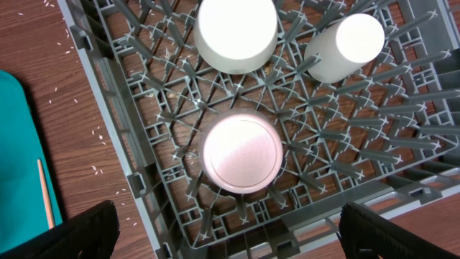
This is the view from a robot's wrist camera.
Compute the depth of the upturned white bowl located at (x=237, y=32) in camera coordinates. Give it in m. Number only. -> 0.281
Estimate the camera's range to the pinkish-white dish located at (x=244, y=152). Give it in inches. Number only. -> 11.1
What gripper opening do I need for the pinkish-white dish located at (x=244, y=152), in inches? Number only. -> 4.1
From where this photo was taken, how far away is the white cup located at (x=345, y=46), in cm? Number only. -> 26.1
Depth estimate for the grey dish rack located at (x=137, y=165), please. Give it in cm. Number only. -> 29.9
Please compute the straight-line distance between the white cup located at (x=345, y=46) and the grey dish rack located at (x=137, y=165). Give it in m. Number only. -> 0.288
